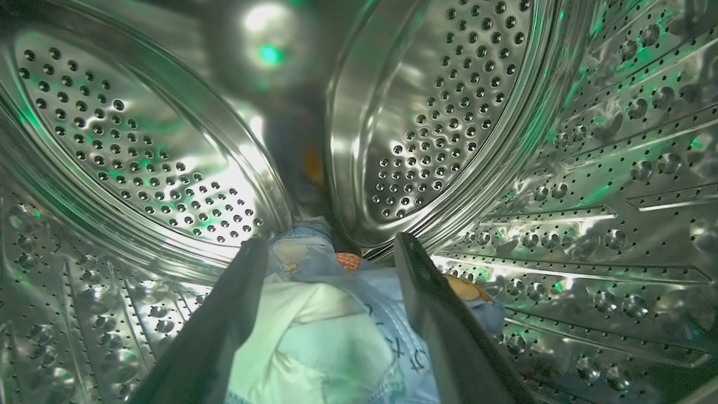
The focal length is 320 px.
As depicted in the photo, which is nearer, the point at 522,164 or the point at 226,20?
the point at 226,20

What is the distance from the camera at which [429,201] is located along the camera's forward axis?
345 mm

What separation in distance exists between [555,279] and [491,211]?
9.2 centimetres

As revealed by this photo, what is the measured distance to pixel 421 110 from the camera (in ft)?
0.97

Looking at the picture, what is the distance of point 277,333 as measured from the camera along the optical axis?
134 millimetres

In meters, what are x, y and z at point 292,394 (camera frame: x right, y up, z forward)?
(-0.027, -0.077, 0.129)

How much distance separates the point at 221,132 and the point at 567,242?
0.962 ft

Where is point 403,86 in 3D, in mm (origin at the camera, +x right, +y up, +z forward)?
(38, 101, 279)

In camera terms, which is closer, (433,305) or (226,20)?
(433,305)

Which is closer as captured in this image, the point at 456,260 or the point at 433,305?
the point at 433,305

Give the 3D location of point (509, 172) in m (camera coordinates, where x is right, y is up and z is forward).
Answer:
(0.140, 0.027, 0.307)

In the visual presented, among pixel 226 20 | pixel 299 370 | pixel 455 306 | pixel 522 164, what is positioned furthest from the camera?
pixel 522 164

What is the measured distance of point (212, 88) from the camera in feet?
0.83

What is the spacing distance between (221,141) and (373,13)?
17.1 cm

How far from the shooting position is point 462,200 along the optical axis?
33.6 cm

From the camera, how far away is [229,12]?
0.745 feet

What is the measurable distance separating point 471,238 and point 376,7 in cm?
22.4

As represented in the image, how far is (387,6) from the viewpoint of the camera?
0.779 ft

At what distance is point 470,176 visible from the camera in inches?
12.83

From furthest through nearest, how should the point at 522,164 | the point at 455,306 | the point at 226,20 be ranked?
1. the point at 522,164
2. the point at 226,20
3. the point at 455,306

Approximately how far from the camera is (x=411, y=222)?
35.0 cm

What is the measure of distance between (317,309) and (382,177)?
20.0 cm

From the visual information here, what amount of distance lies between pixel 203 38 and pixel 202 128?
0.258 ft
